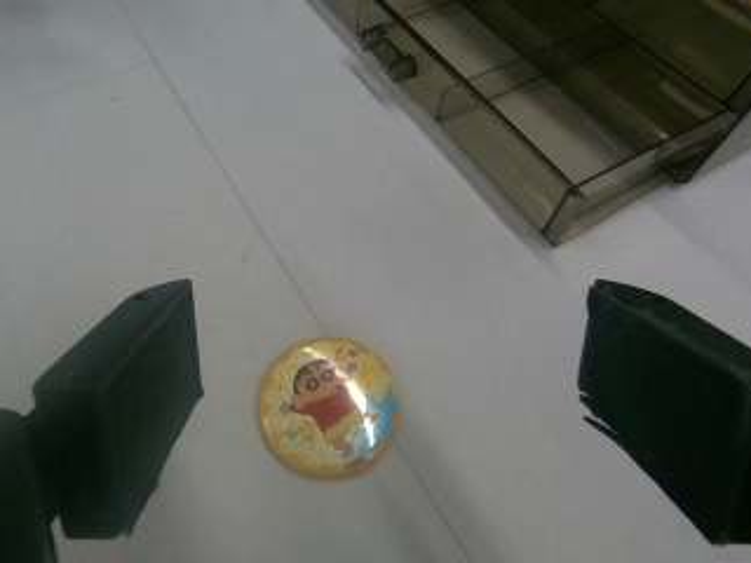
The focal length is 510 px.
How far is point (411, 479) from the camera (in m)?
0.15
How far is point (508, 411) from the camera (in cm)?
16.5
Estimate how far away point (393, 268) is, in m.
0.19
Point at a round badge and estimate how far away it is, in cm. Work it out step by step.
Position in the image: (329, 416)
Edge pixels: (259, 407), (397, 407)
Size in the image = 397 − 259 = 138 px
Real size ≈ 4.3 cm
Distance = focal length × real size ÷ size in the image = 510 × 4.3 ÷ 138 = 15.9 cm
